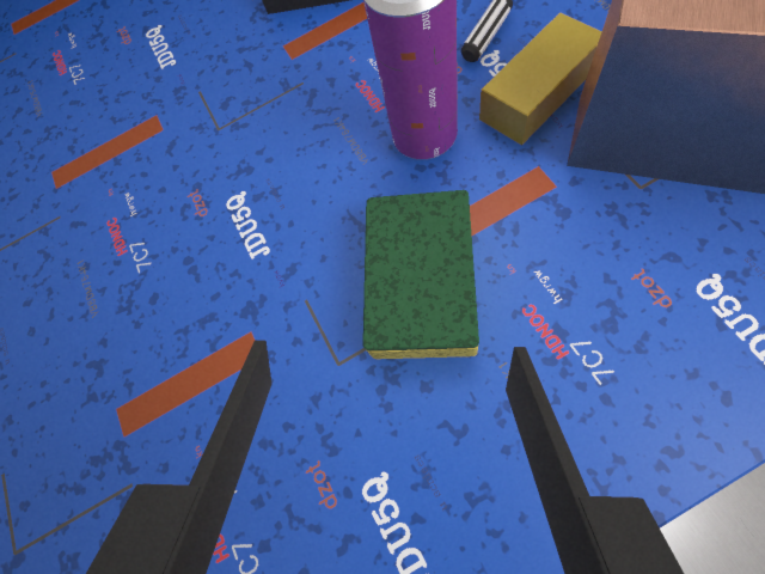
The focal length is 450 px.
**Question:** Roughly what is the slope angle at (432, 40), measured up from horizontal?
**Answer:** ~90°

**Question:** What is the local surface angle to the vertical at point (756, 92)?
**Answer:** ~0°

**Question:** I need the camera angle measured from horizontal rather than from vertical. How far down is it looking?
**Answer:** ~67°

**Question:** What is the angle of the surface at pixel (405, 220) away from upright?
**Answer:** ~90°

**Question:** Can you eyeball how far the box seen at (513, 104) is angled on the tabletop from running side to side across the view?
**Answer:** ~46°

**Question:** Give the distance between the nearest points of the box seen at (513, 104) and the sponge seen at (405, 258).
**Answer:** ~73 mm

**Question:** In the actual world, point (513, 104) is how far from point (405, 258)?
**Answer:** ~142 mm

